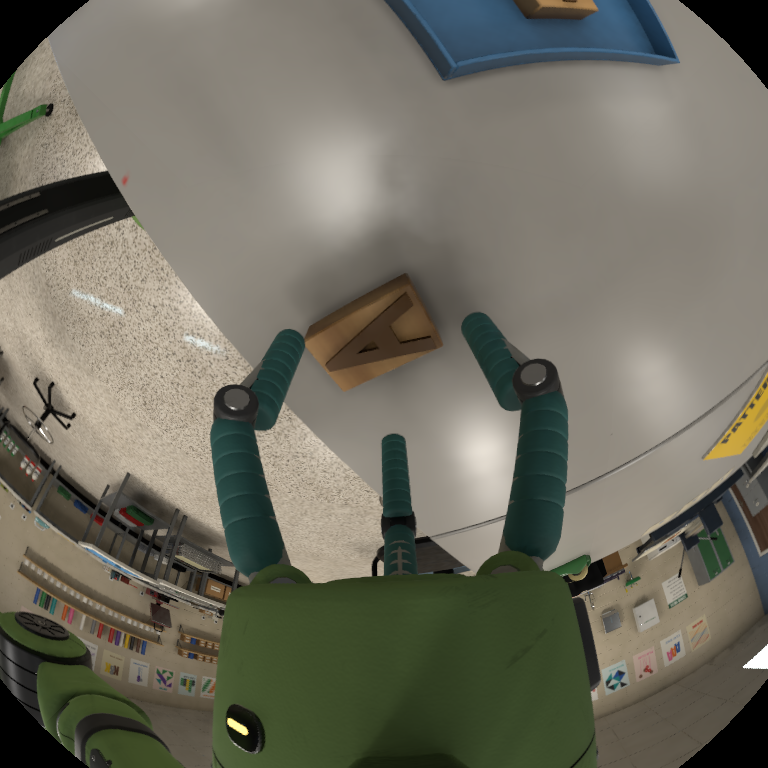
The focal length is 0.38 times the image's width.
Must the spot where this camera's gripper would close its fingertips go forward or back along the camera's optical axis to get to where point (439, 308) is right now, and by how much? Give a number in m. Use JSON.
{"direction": "forward", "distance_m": 0.042}

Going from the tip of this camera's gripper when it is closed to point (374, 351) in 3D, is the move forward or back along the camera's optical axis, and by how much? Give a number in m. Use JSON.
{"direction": "forward", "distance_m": 0.034}

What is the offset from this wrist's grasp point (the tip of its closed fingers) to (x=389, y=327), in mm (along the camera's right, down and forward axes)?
(1, -31, 24)

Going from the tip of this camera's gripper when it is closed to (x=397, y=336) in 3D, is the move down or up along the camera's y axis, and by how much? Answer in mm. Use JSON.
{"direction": "up", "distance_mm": 27}

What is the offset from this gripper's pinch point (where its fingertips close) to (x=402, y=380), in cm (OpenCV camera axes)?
(1.2, -0.3, 7.7)

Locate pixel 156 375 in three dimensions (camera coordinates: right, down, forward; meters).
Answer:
(-1.295, -0.048, 1.309)

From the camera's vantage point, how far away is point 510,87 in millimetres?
85

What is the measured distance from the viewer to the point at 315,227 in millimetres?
140

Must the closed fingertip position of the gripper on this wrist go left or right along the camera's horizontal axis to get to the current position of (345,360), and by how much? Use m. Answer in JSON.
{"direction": "left", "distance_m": 0.024}

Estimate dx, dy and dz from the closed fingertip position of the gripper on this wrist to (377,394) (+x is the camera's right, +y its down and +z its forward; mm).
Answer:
(-6, 7, 85)

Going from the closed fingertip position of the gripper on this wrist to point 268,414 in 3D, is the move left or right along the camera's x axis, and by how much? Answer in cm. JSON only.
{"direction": "left", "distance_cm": 3.7}

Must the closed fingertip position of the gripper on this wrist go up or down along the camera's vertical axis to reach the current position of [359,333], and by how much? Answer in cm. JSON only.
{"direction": "up", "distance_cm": 2.8}

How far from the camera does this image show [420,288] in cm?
16.4

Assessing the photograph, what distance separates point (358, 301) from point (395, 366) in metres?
0.044

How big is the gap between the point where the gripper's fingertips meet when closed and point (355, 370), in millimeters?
50

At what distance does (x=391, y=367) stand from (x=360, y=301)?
0.043m

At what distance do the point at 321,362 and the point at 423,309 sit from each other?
67 millimetres

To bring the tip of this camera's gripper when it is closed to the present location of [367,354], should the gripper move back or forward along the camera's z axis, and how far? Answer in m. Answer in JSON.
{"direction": "forward", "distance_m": 0.035}

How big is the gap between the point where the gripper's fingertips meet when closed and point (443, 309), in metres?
0.072

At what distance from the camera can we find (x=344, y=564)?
3207mm
